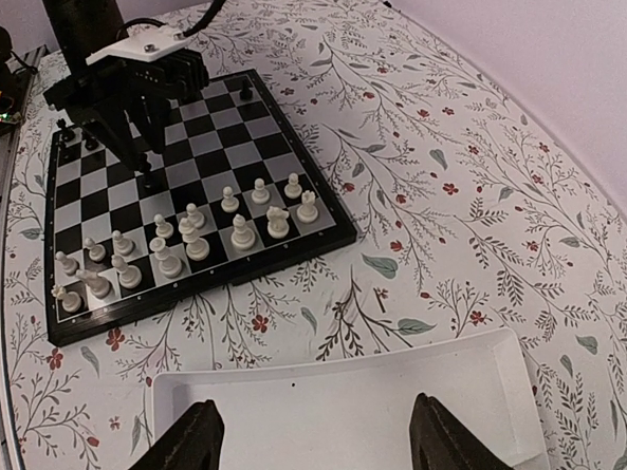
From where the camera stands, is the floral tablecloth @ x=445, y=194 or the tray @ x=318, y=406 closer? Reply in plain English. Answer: The tray is nearer.
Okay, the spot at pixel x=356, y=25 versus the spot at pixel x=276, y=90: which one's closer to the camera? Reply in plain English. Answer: The spot at pixel x=276, y=90, by the look of it.
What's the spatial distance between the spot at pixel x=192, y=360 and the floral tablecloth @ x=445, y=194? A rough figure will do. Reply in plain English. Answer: They're about 285 mm apart.
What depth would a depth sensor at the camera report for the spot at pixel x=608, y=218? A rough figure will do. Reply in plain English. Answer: Looks like 355 mm.
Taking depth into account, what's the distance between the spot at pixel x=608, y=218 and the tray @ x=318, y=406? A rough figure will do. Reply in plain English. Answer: Around 418 mm, point to point.
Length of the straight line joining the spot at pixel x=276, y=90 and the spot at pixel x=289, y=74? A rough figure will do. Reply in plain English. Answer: My estimate is 42 mm.
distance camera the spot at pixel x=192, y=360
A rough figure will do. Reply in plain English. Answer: Somewhere near 253 mm.
